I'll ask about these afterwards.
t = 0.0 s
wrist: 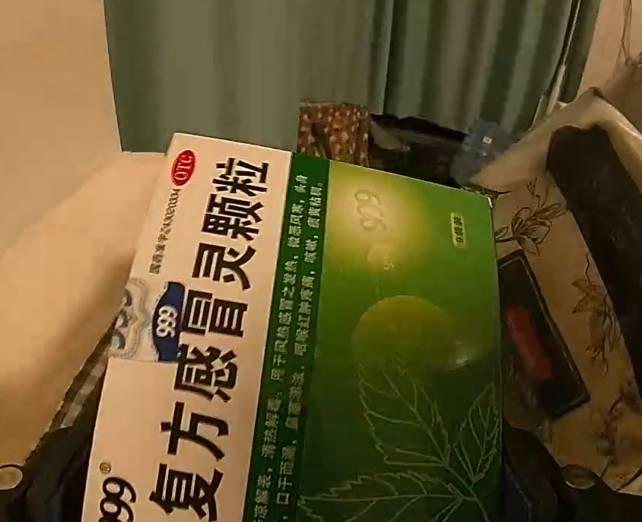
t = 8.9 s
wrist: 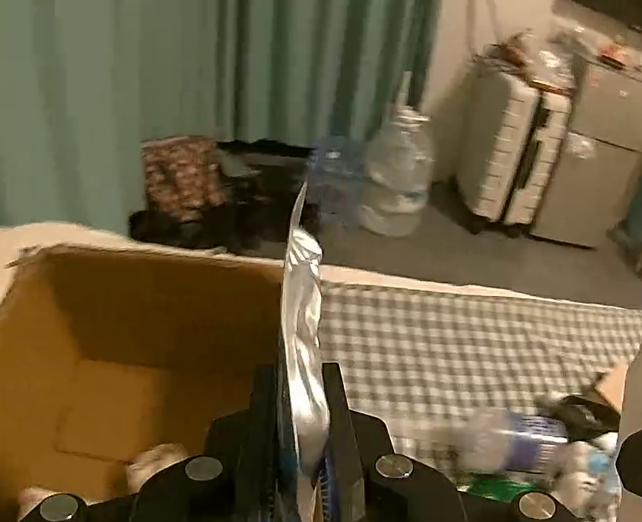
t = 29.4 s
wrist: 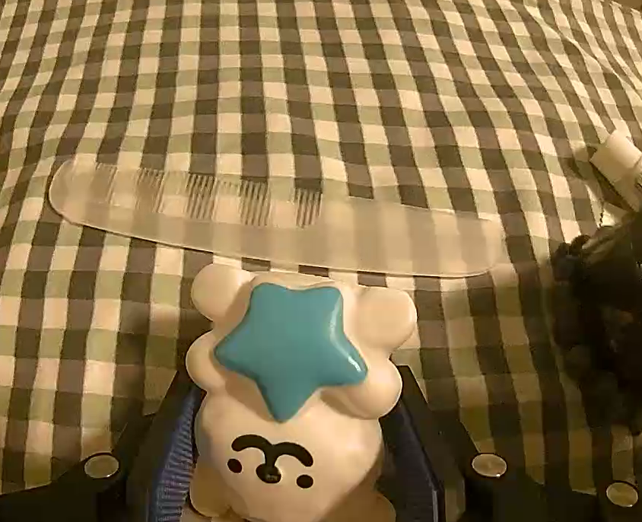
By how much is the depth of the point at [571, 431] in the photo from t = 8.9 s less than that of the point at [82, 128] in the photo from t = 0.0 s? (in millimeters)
89 millimetres
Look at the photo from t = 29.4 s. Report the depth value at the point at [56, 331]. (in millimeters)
Around 124 millimetres
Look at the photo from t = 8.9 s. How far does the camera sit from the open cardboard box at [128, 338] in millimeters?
Around 374 millimetres
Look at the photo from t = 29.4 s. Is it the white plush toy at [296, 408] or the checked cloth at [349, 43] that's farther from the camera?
The checked cloth
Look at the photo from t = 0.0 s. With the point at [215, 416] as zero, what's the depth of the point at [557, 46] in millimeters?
Around 1500 millimetres
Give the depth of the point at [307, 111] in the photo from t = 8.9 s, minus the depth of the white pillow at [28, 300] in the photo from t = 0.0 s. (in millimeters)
1589 millimetres
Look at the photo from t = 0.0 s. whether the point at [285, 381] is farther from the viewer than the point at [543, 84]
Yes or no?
No
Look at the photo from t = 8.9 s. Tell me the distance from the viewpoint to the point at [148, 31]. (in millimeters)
Around 1169 millimetres
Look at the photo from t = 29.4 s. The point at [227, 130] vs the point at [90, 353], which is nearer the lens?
The point at [90, 353]
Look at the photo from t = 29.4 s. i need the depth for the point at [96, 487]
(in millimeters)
Around 65 millimetres
